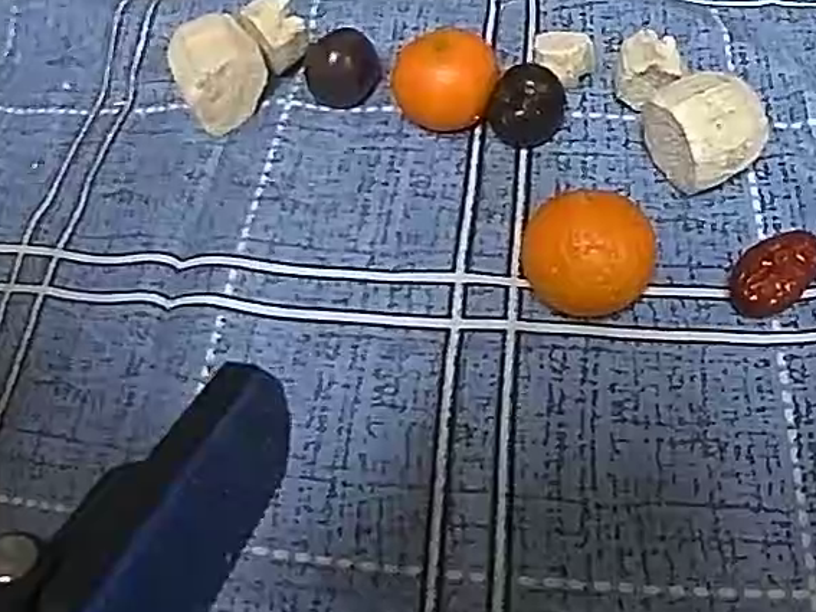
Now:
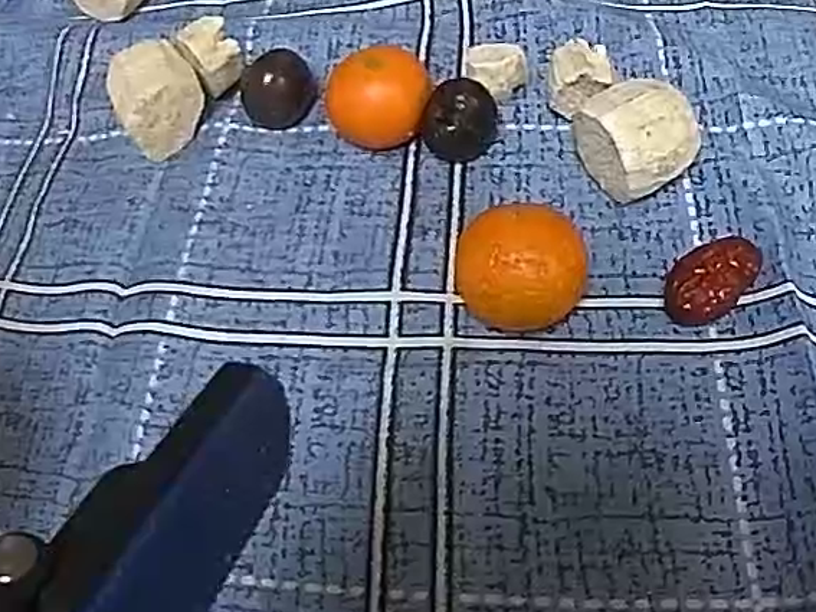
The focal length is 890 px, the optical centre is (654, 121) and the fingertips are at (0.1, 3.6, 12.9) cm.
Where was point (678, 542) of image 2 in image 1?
[738, 530]
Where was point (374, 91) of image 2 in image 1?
[442, 73]
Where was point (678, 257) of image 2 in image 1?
[743, 249]
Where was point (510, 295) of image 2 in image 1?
[579, 280]
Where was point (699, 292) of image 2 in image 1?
[765, 284]
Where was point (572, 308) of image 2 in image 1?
[637, 296]
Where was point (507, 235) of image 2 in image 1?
[577, 220]
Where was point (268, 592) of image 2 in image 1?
[322, 569]
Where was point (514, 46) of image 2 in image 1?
[581, 35]
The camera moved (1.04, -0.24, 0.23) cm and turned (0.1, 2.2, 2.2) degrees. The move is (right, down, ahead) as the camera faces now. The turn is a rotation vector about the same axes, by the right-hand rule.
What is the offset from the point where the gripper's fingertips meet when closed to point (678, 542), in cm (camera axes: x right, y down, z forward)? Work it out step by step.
Same point in image 1: (738, 530)
Lens distortion: too large to triangulate
Estimated depth: about 19.0 cm
Right of the camera: about 0.6 cm
Down from the camera: about 9.8 cm
From the fingertips = (right, down, depth) - fingertips = (0.6, 9.8, 19.0) - (0.1, 3.6, 12.9) = (0.5, 6.2, 6.1) cm
Is that point where the fingertips would close? no
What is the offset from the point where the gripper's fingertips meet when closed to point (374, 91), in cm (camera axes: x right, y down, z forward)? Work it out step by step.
Same point in image 1: (442, 73)
Lens distortion: too large to triangulate
Estimated depth: about 27.2 cm
Right of the camera: about -8.9 cm
Down from the camera: about -0.9 cm
From the fingertips = (right, down, depth) - fingertips = (-8.9, -0.9, 27.2) - (0.1, 3.6, 12.9) = (-9.0, -4.5, 14.3) cm
Is that point where the fingertips would close? no
